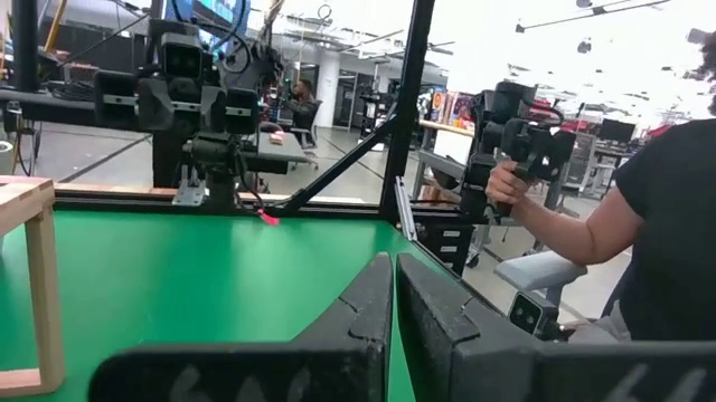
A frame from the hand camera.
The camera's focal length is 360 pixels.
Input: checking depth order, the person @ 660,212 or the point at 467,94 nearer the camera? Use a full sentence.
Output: Looking at the person @ 660,212 and the point at 467,94, the camera sits closer to the person @ 660,212.
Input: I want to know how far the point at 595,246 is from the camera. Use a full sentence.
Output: The point at 595,246 lies at roughly 743 mm from the camera.
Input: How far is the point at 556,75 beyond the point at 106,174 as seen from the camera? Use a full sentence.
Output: The distance from the camera to the point at 556,75 exceeds that to the point at 106,174 by 1377 mm.
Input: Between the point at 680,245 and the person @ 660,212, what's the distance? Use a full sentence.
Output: The Euclidean distance from the point at 680,245 to the person @ 660,212 measures 65 mm.
